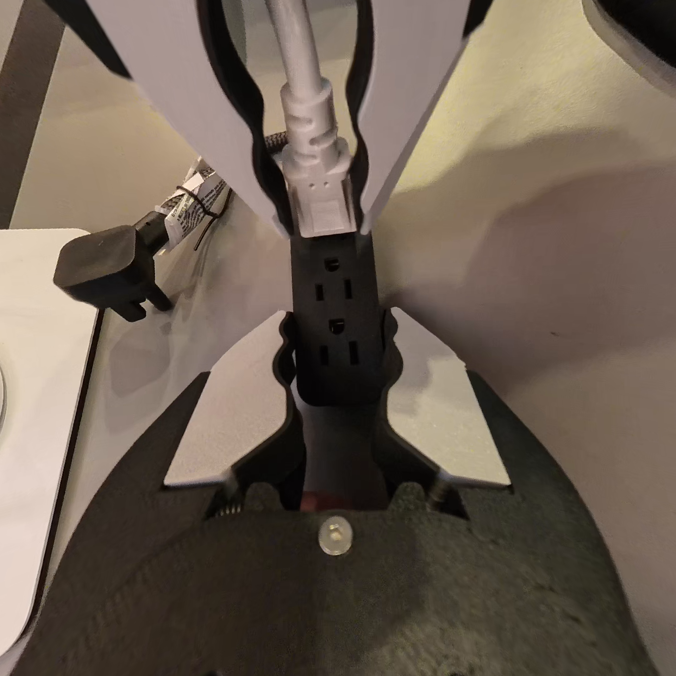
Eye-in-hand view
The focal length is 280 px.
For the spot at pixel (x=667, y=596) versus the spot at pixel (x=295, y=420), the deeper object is the spot at pixel (x=667, y=596).
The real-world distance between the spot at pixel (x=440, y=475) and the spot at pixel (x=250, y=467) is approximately four centimetres.
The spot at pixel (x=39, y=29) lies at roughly twenty-two centimetres from the camera.
